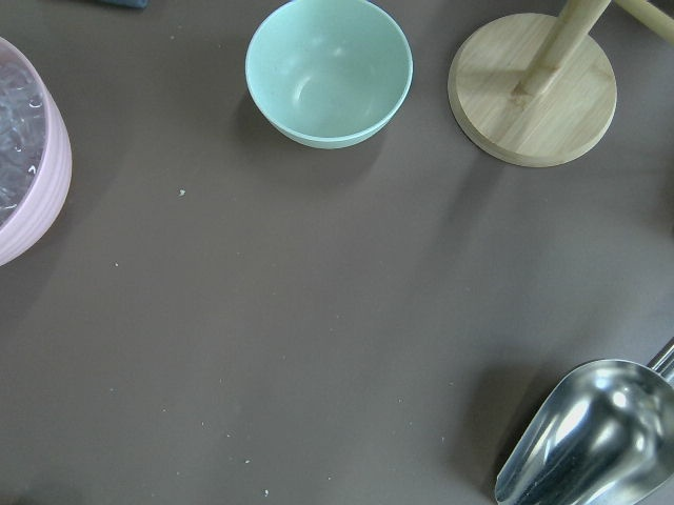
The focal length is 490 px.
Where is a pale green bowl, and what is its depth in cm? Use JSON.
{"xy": [329, 62], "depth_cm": 43.7}
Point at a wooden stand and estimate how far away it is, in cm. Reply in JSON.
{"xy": [532, 92], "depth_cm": 42.8}
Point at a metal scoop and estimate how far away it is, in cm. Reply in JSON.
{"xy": [595, 446], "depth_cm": 35.7}
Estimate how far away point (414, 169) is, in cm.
43.0
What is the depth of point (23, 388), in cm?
38.9
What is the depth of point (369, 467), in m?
0.375
